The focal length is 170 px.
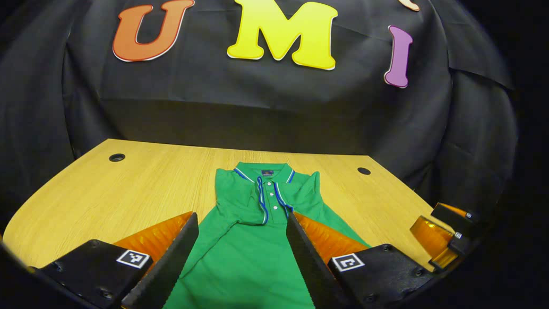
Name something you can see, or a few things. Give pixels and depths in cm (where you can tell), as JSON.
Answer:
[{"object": "wooden table", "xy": [125, 195]}, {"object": "green polo shirt", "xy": [242, 259], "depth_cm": 21.3}]

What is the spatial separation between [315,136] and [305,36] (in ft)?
1.32

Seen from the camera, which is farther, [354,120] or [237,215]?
[354,120]

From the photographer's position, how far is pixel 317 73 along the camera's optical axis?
489 mm

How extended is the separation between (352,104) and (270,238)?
1.835 ft

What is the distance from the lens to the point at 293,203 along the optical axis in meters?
0.39

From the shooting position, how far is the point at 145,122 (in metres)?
0.43

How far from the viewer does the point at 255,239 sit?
26.5 centimetres

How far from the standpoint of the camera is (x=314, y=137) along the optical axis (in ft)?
1.99

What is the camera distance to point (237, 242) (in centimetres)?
24.8

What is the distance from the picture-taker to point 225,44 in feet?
1.30

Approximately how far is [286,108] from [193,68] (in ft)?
1.06

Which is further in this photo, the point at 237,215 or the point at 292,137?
the point at 292,137

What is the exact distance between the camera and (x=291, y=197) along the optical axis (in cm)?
41.0

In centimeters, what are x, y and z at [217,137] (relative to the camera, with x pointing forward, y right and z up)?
(52.4, -18.2, 6.3)

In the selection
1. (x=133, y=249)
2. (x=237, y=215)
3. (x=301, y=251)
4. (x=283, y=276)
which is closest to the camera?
(x=133, y=249)

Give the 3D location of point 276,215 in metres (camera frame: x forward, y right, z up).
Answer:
(0.342, 0.008, -0.147)

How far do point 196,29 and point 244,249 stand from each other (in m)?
0.66
